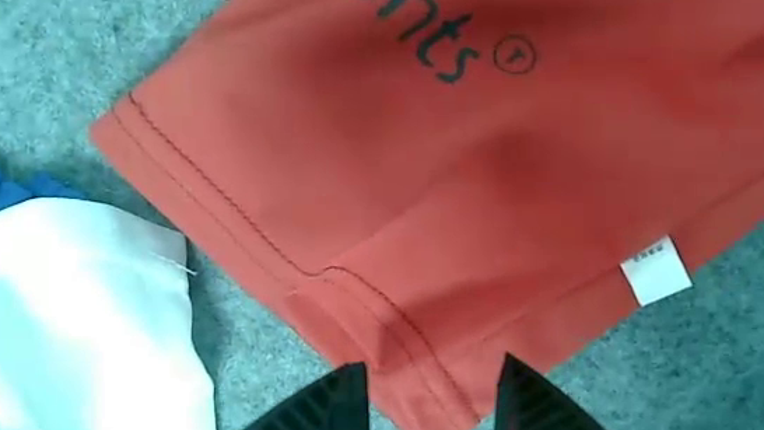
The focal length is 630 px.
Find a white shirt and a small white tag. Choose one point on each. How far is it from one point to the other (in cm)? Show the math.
White shirt: pixel (69, 384), depth: about 19.1 cm
Small white tag: pixel (654, 272), depth: about 18.7 cm
Gap in the image plane: about 17.8 cm
Depth gap = 19.1 - 18.7 = 0.4 cm
Straight-line distance = sqrt(gap in the image plane^2 + depth gap^2) = sqrt(17.8^2 + 0.4^2) = 17.8 cm
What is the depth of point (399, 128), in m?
0.18
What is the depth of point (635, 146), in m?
0.18
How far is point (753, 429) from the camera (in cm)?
20.2
